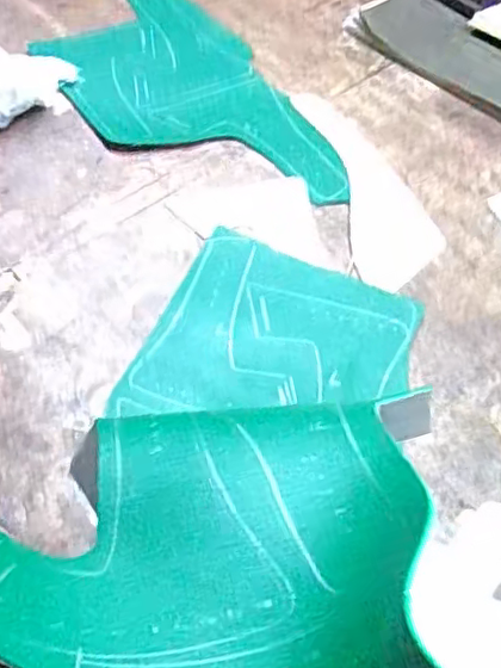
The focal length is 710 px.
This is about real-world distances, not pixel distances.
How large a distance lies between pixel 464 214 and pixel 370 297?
11.7 cm

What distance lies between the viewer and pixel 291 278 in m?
0.465

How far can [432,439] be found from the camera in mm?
407

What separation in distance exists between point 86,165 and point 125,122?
5.5cm

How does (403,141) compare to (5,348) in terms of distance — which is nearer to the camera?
(5,348)

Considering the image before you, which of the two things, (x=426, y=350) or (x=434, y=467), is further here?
(x=426, y=350)

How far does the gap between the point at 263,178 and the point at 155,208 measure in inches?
3.41

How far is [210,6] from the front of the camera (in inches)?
25.23

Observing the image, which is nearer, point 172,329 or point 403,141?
point 172,329

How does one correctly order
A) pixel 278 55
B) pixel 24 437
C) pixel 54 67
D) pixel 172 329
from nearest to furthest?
pixel 24 437
pixel 172 329
pixel 54 67
pixel 278 55

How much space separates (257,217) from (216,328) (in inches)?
4.00

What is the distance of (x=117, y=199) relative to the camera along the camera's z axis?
0.498m

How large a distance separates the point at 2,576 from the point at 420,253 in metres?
0.368

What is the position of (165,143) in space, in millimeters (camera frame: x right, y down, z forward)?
(-66, -143, 534)

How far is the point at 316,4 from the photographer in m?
0.660

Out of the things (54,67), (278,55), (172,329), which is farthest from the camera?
(278,55)

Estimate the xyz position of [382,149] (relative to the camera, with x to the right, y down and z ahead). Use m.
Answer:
(0.098, -0.139, 0.553)

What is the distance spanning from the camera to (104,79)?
0.578 m

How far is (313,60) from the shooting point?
2.024 ft

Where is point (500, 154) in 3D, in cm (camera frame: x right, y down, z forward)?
(18.8, -13.6, 56.1)

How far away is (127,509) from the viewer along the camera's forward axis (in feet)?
0.776

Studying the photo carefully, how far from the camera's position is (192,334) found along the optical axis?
0.432m

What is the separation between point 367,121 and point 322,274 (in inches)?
6.64
